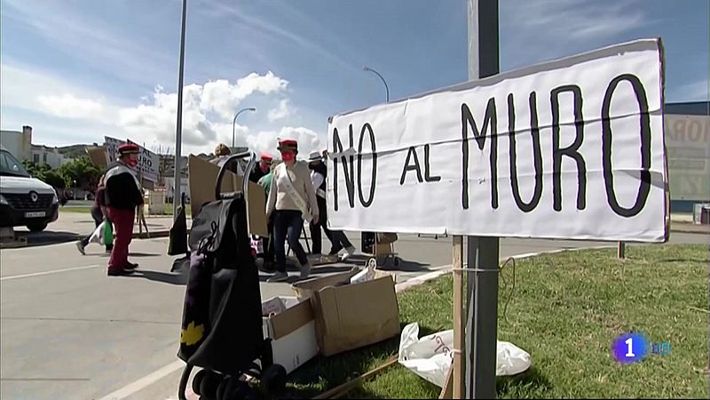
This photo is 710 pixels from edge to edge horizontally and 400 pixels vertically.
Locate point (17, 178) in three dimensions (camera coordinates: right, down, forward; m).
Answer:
(-7.68, -0.49, 10.39)

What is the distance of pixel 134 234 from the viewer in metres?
11.6

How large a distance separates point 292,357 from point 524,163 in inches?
71.8

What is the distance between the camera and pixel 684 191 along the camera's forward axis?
16.4ft

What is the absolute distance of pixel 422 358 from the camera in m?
2.28

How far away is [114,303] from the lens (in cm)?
485

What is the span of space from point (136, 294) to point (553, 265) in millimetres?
5278

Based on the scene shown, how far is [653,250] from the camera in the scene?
27.7 ft

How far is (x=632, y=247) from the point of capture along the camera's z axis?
27.6 feet

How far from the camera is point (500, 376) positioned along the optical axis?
2039mm

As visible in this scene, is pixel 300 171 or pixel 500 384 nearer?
pixel 500 384

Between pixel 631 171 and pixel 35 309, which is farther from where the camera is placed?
pixel 35 309

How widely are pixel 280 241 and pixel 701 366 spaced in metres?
4.37

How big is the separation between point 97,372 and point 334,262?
4.51m

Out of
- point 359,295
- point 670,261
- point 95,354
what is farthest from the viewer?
point 670,261

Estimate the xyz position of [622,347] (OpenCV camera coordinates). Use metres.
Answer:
(1.39, 0.76, 2.37)

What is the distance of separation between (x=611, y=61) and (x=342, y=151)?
1.00 meters

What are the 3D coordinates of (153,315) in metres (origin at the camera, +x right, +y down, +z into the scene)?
(-1.97, 1.12, 4.45)

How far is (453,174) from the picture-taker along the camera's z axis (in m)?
1.50

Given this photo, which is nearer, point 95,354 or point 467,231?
point 467,231

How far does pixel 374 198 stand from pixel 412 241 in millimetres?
9154

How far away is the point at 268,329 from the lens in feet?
8.13

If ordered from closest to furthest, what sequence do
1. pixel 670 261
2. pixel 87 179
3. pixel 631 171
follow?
pixel 631 171 → pixel 670 261 → pixel 87 179
